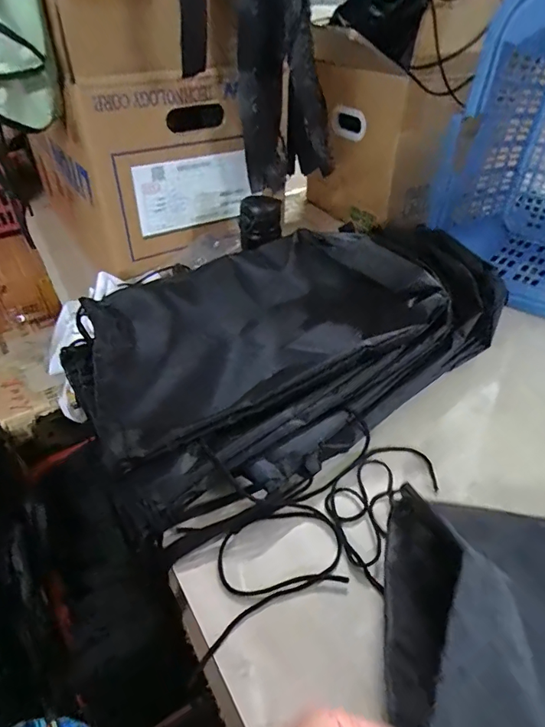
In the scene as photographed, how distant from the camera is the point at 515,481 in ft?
1.552

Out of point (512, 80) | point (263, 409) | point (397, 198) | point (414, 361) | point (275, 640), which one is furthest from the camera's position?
point (397, 198)

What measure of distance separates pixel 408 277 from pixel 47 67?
46.7cm

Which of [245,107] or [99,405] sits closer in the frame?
[99,405]

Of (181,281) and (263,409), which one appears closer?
(263,409)

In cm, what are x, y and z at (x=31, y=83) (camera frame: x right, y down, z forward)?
(-27.4, -31.7, 51.3)

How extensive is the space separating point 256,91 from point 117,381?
42.9 centimetres

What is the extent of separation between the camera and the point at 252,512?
433 mm

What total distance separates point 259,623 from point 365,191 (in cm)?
78.0

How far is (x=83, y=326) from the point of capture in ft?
1.879

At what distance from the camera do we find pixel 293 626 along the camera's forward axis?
1.182 ft

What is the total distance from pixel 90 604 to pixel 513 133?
1081mm

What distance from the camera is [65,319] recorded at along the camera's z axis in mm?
705

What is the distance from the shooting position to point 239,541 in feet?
1.361

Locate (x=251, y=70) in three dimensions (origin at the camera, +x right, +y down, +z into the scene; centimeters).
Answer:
(-2.8, -38.6, 59.8)

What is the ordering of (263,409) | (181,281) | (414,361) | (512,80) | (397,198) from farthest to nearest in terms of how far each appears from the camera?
(397,198) > (512,80) > (181,281) > (414,361) > (263,409)

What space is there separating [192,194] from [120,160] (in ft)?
0.359

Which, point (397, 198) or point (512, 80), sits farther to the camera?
point (397, 198)

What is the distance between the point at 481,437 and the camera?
51.4cm

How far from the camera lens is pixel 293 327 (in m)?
0.582

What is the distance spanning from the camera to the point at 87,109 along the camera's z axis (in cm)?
59.1

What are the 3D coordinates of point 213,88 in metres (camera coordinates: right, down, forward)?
(-0.080, -0.370, 0.610)

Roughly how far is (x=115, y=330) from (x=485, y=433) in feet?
1.494
